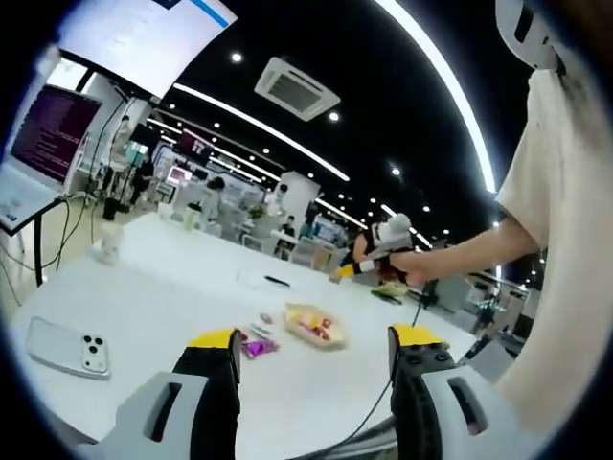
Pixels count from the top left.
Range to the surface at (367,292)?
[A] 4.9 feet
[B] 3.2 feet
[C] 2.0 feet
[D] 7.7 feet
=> [A]
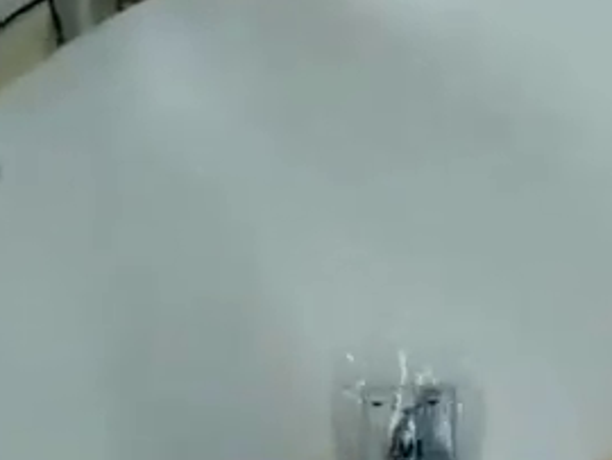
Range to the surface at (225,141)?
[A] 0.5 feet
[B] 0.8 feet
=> [B]
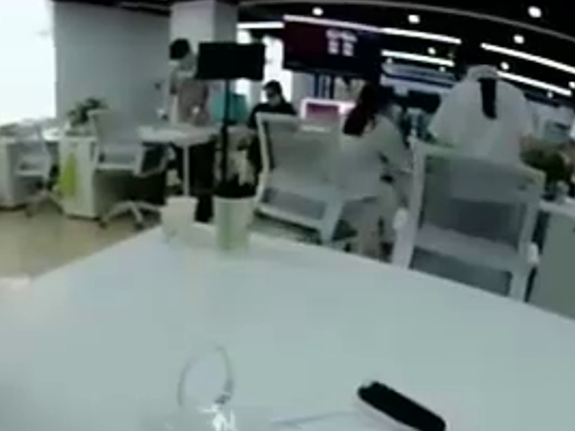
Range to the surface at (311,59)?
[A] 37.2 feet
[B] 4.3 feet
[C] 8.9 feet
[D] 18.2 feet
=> [C]
